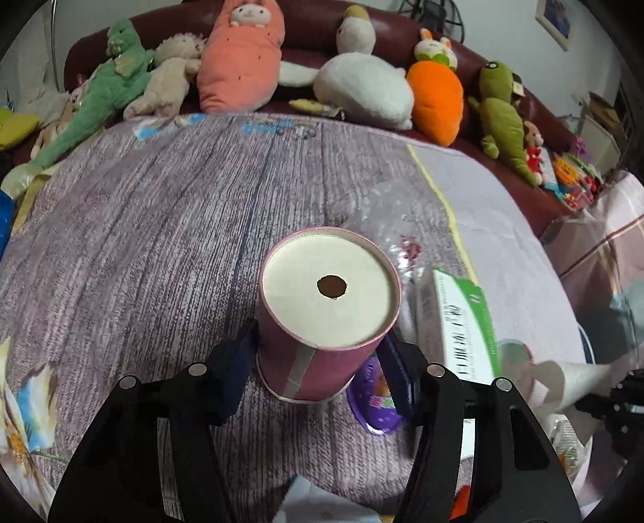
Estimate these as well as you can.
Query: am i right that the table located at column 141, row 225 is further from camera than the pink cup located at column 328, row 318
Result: Yes
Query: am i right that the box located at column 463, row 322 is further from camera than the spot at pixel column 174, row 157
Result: No
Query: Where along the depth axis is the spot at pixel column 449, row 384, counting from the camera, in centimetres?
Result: 6.4 cm
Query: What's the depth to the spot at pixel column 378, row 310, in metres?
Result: 0.084 m
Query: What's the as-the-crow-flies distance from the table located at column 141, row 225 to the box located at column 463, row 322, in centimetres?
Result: 30.4 cm
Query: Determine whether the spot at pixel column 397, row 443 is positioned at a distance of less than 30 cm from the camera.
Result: Yes
